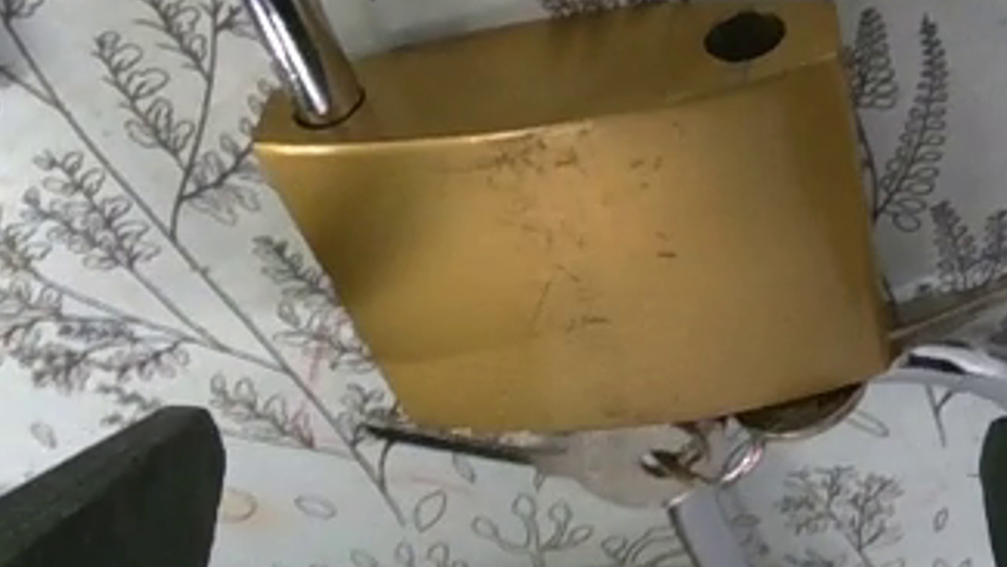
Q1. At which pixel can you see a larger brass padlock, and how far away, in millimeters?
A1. (584,206), 128 mm

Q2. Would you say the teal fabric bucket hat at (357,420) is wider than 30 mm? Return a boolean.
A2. I don't see the teal fabric bucket hat anywhere in the frame.

